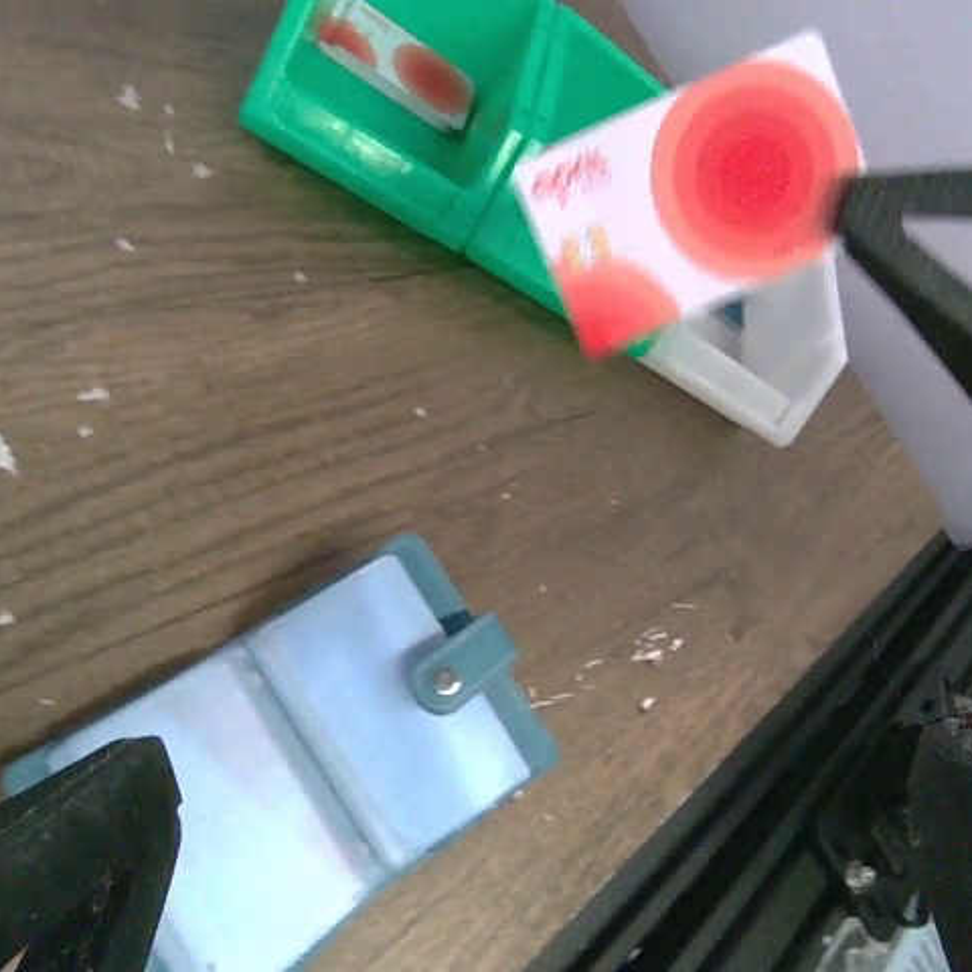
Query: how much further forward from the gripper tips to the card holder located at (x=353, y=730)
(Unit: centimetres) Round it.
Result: ~15 cm
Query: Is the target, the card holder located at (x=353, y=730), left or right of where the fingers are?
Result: left
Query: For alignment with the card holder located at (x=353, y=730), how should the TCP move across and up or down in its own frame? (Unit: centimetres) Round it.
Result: 7 cm to the left, 12 cm down
